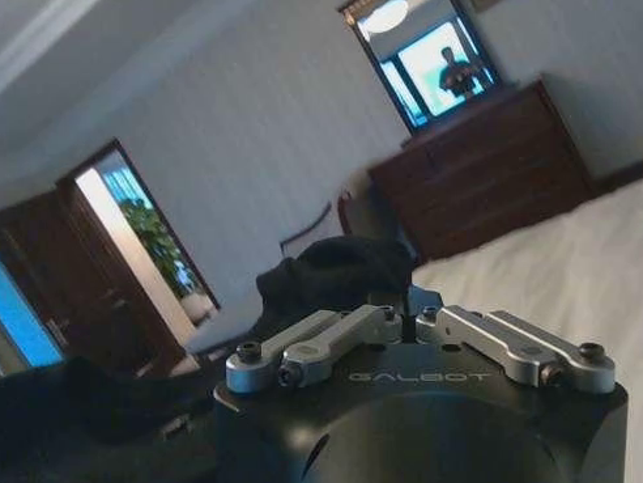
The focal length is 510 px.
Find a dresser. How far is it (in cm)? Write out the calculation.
Position in the image: (494, 170)
Edges: (397, 216), (566, 133)
Size in pixels = sqrt((566 - 397)^2 + (216 - 133)^2) = 188 px
Physical size: about 110.4 cm
Depth = focal length * physical size / size in pixels = 510 * 110.4 / 188 = 299.5 cm
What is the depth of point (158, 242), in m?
4.514
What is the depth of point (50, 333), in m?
4.151
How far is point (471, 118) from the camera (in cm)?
288.8
